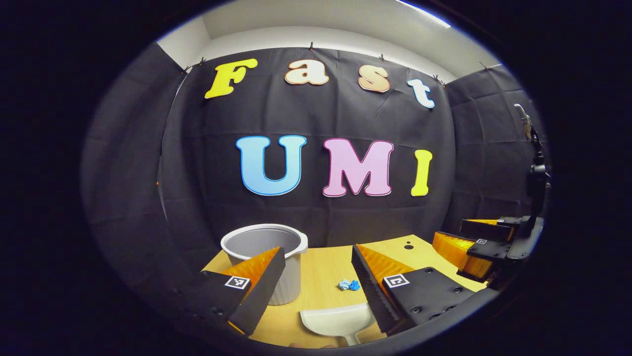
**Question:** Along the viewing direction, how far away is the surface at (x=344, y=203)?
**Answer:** 62.7 cm

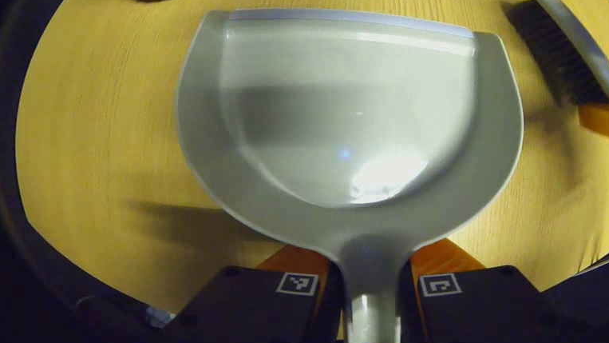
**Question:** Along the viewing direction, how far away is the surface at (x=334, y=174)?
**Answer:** 15.1 cm

